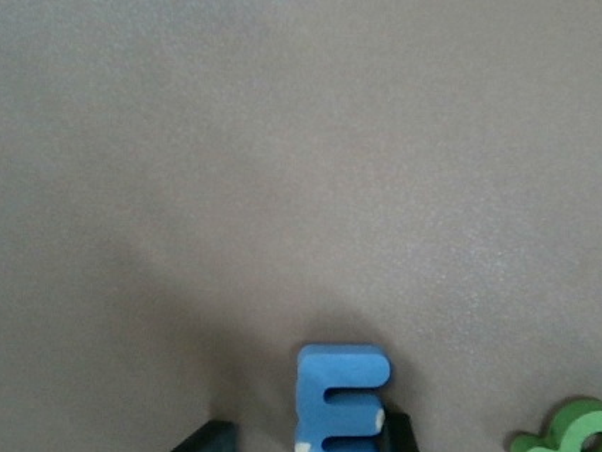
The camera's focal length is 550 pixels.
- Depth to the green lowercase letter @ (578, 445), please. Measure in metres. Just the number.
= 0.144
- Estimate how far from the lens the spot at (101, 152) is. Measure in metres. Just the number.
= 0.136
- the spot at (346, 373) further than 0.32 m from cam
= nope
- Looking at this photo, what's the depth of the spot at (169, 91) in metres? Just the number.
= 0.135
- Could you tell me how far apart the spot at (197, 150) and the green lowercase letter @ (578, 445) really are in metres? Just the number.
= 0.130
